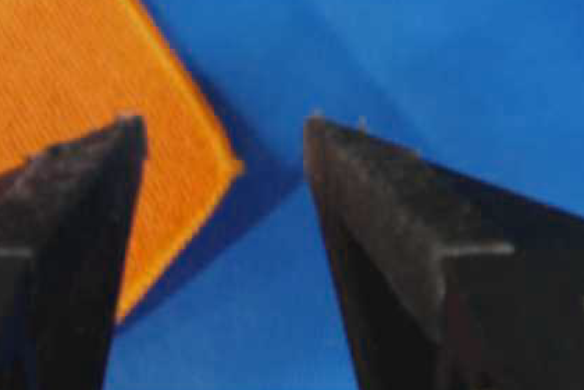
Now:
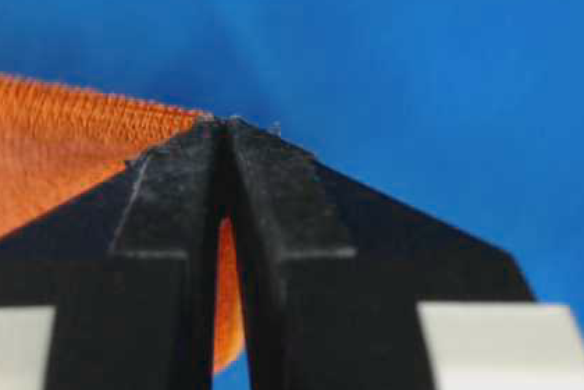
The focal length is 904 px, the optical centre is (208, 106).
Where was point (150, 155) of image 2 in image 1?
on the gripper
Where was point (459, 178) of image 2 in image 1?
out of view
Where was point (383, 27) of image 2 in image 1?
out of view
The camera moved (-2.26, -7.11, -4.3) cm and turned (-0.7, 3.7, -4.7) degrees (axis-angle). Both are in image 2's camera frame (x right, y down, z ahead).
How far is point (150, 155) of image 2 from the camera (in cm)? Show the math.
Match in image 1: it moves with the camera, so can't triangulate
Estimated depth ≈ 12.5 cm
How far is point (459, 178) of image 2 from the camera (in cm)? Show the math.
Match in image 1: out of view, so can't triangulate
Estimated depth ≈ 30.5 cm
